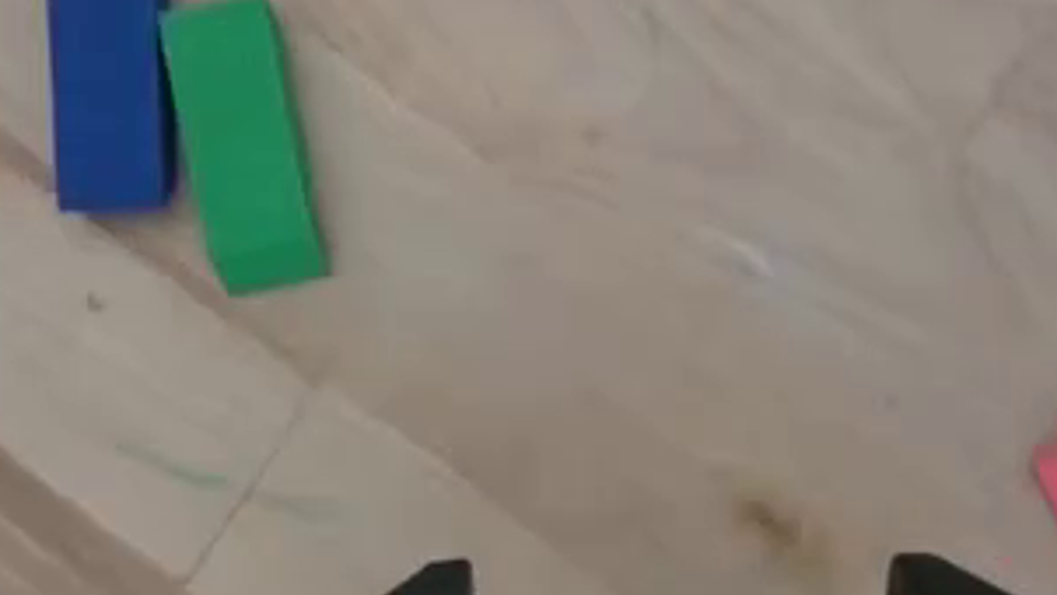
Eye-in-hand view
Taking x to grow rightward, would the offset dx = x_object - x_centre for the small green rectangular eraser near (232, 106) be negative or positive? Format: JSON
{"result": "negative"}
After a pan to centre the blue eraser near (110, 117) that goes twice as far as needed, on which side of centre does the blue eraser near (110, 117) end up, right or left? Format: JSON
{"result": "right"}
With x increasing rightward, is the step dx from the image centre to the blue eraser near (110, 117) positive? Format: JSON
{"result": "no"}
